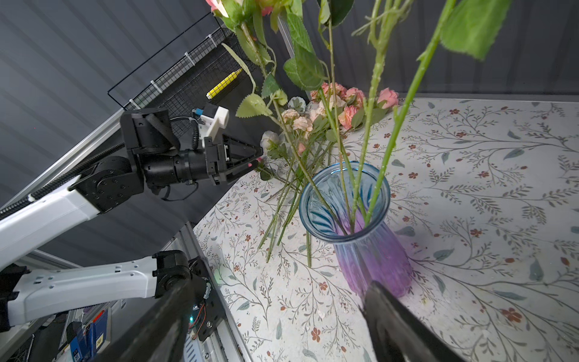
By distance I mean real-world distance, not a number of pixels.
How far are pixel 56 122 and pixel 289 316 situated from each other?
695 mm

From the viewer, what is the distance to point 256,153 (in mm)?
376

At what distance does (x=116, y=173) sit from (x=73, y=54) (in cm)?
40.2

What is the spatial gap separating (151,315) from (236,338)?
431 mm

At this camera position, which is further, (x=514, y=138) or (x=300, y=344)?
(x=514, y=138)

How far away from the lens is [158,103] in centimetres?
59.5

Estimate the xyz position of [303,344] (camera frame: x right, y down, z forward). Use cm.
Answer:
(4.2, 27.0, 34.9)

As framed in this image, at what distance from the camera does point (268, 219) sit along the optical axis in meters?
0.569

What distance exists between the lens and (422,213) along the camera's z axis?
37.8 cm

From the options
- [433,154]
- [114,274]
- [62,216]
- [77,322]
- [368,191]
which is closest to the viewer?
[368,191]

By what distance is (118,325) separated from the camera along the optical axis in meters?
0.609

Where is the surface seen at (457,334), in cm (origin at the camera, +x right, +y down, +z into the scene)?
(23.7, 19.6, 26.9)

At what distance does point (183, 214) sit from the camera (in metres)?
0.757

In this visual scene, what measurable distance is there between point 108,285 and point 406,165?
636 millimetres

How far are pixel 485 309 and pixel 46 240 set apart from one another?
63.1 cm

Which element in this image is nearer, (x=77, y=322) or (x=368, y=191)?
(x=368, y=191)

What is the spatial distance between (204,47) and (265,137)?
316 millimetres

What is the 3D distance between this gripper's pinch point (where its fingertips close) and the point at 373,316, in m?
0.042

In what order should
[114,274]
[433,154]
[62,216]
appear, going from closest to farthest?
[62,216]
[114,274]
[433,154]

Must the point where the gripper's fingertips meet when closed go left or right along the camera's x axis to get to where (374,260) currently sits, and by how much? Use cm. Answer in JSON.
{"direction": "right", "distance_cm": 12.1}

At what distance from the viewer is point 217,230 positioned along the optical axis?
649 mm

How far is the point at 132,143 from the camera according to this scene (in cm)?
31.7

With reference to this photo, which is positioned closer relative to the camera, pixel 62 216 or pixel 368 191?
pixel 368 191

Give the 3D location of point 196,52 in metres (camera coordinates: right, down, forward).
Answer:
(-0.246, -0.344, 0.605)

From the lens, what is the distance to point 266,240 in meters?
0.526

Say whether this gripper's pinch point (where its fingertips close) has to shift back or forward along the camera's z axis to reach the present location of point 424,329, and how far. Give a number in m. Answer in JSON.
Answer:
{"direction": "back", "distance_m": 0.031}

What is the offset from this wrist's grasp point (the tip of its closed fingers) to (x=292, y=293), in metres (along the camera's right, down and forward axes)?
(0.029, 0.172, 0.315)
